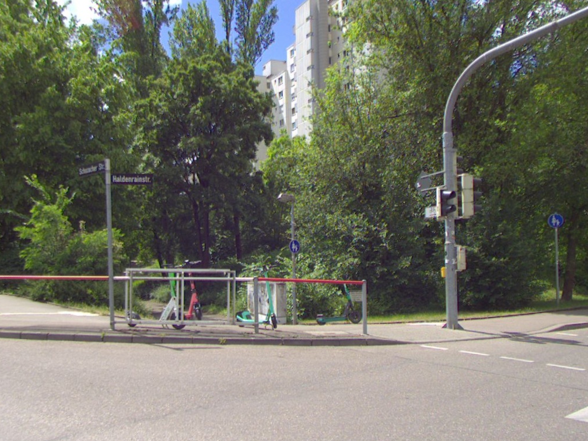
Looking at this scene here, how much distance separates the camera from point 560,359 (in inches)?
353

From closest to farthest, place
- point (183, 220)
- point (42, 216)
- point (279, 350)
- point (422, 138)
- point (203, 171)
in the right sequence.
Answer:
point (279, 350)
point (42, 216)
point (422, 138)
point (203, 171)
point (183, 220)

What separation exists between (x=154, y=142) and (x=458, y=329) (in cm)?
2414

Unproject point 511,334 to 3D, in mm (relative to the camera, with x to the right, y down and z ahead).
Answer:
(4077, 2090, 11424)

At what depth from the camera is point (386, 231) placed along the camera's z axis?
18.9m

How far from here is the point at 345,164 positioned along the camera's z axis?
2055 cm

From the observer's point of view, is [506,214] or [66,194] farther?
[66,194]

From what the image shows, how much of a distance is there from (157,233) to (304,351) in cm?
3391

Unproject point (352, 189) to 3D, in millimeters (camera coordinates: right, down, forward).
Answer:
(1968, -1006, 20713)

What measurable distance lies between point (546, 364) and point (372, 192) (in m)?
14.2

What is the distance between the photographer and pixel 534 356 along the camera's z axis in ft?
29.6

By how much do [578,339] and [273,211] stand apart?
32.7m

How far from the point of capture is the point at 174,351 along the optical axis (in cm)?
851

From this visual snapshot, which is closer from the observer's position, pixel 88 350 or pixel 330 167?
pixel 88 350

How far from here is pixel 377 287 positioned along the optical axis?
792 inches

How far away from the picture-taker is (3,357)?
767 cm

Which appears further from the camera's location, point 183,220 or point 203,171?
point 183,220

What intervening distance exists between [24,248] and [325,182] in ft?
38.0

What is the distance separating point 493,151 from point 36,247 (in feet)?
50.7

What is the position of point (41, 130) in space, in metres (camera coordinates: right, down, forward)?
(-9.28, -3.22, 20.59)

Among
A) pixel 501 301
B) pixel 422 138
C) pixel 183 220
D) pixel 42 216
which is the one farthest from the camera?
pixel 183 220

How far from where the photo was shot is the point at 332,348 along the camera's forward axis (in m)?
9.27

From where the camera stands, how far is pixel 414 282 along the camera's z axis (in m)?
19.9
